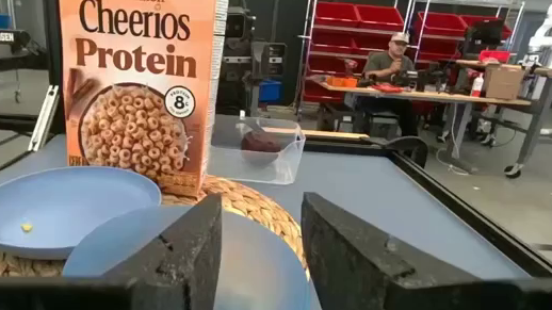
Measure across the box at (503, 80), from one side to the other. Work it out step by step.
Real size: about 26.2 cm
Edges: (502, 98), (505, 66)
Size in the image = sqrt((505 - 502)^2 + (98 - 66)^2) = 32 px
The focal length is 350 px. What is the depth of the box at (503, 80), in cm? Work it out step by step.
Distance = focal length * real size / size in the image = 350 * 26.2 / 32 = 286.6 cm
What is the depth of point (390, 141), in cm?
76.8
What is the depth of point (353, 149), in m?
0.76
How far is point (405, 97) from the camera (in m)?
2.87
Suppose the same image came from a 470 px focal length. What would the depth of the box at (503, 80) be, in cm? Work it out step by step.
Distance = focal length * real size / size in the image = 470 * 26.2 / 32 = 384.8 cm
